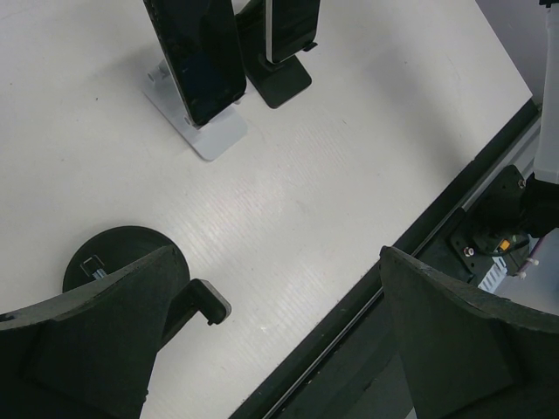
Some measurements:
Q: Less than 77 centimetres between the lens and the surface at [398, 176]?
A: yes
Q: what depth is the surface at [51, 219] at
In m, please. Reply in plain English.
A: The surface at [51, 219] appears at a camera distance of 0.317 metres.
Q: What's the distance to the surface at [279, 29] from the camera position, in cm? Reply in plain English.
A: The surface at [279, 29] sits 33.6 centimetres from the camera.
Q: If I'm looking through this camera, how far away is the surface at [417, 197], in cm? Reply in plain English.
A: The distance from the camera to the surface at [417, 197] is 48.1 centimetres.
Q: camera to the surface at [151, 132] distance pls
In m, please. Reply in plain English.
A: The camera is separated from the surface at [151, 132] by 0.360 metres.
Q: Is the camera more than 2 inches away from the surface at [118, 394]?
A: yes
